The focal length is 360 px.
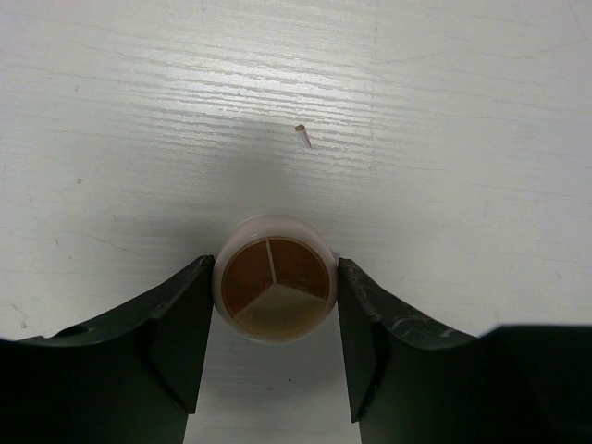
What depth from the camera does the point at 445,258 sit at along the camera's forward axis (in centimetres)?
16.1

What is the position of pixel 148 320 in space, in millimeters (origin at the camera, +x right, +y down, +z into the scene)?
(-32, 22, 82)

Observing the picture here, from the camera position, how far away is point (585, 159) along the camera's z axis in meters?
0.156

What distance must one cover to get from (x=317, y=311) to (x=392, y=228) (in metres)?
0.049

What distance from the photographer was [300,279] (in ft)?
0.451

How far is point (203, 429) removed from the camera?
17.1cm

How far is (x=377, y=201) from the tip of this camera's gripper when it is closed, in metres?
0.051

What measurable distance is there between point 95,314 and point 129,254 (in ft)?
0.103

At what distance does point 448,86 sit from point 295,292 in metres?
0.102

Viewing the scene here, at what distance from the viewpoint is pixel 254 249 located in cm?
13.4

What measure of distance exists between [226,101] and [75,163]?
0.064 meters

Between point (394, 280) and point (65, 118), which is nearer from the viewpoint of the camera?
point (65, 118)

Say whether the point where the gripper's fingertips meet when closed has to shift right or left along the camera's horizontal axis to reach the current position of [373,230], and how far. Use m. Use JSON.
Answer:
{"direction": "right", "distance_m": 0.041}

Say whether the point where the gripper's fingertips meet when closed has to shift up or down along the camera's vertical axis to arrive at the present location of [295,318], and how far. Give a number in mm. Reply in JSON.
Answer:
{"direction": "down", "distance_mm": 20}

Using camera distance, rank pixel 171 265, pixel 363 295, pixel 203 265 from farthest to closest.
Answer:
pixel 171 265, pixel 203 265, pixel 363 295

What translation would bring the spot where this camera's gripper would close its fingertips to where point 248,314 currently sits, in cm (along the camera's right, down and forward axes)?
(-1.0, 1.7, -1.0)

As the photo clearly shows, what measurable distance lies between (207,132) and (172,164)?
0.019m

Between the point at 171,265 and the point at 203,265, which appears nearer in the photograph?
the point at 203,265

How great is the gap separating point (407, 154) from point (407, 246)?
0.039 metres

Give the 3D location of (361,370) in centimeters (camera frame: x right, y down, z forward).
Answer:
(2.0, 4.0, 9.9)

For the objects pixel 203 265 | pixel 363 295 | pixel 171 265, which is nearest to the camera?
pixel 363 295

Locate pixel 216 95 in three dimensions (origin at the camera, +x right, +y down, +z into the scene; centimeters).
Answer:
(-2.8, -5.0, 13.9)

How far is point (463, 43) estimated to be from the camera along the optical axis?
0.465ft

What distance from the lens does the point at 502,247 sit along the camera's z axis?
0.532 ft

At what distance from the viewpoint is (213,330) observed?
0.160 m

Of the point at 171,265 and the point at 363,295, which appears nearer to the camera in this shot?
the point at 363,295

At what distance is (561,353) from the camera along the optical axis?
0.107 ft
